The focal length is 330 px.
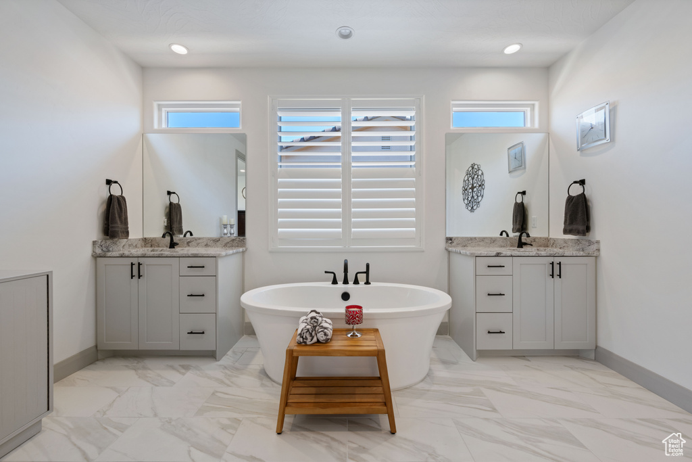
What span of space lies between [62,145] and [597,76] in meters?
3.98

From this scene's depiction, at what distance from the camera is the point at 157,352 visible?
2654 millimetres

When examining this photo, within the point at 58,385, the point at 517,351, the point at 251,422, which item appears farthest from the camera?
the point at 517,351

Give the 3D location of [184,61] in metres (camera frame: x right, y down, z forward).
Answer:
(-1.48, -1.55, 3.01)

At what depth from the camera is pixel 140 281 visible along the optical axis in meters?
2.61

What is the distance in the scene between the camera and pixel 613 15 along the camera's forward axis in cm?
238

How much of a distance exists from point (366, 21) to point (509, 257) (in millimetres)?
2112

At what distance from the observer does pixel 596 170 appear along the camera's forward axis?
8.42 feet

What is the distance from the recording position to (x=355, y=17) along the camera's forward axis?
238 cm

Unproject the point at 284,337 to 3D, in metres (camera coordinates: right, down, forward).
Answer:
(-0.40, 0.69, 2.12)

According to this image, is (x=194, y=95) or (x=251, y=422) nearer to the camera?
(x=251, y=422)

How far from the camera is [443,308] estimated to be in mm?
2188

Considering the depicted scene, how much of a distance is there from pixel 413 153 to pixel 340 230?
1.01 m

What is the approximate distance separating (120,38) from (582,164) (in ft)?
12.9

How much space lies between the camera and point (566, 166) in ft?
9.55

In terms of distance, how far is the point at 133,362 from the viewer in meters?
2.59

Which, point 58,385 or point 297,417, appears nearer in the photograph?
point 297,417

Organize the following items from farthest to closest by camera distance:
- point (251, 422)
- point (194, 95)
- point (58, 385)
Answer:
1. point (194, 95)
2. point (58, 385)
3. point (251, 422)

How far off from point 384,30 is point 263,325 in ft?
7.75

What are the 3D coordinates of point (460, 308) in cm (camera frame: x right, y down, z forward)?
(101, 68, 288)

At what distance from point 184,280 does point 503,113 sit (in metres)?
3.30

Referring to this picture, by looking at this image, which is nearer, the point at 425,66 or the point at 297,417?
the point at 297,417

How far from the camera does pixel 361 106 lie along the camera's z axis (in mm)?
3145
